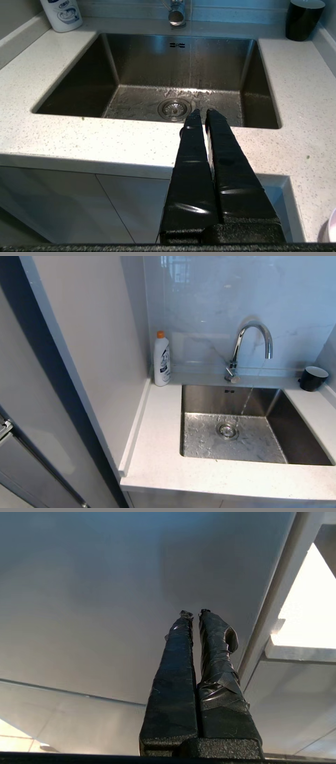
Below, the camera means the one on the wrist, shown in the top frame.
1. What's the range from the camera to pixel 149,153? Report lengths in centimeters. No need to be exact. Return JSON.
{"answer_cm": 38}
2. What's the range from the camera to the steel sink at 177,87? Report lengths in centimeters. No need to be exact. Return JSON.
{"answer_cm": 83}
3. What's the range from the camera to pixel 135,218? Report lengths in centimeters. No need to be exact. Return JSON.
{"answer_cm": 58}
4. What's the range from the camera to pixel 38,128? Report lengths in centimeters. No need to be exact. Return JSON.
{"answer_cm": 44}
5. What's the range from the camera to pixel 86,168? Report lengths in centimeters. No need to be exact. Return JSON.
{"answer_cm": 39}
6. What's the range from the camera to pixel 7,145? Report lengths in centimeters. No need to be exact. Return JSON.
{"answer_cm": 41}
